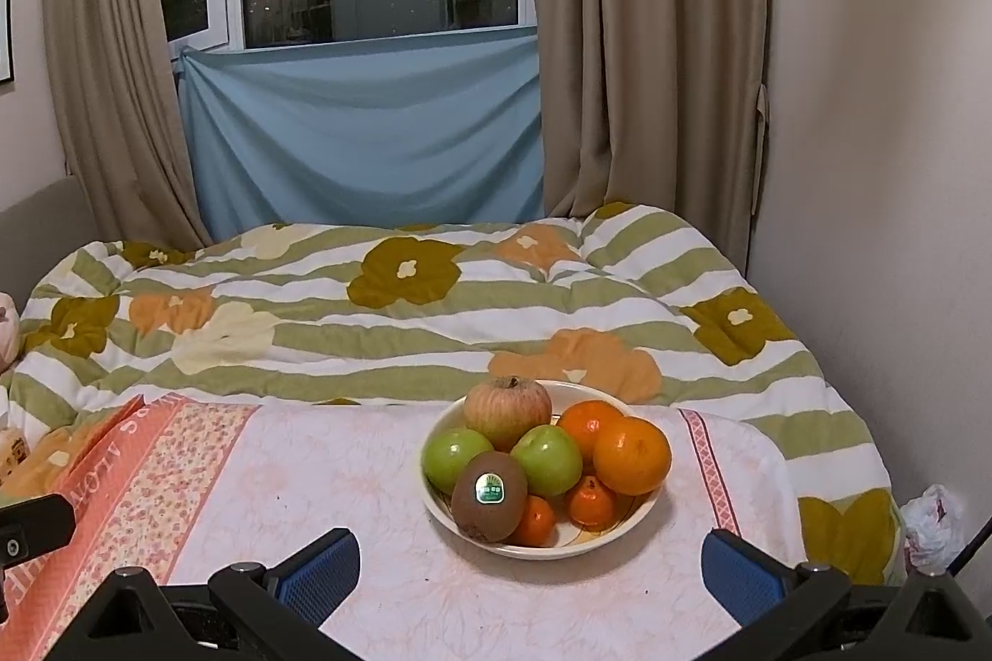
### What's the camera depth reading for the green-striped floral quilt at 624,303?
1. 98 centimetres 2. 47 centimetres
1

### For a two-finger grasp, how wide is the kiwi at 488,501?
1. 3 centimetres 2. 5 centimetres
2

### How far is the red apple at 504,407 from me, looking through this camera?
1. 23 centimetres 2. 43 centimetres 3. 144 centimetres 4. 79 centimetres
2

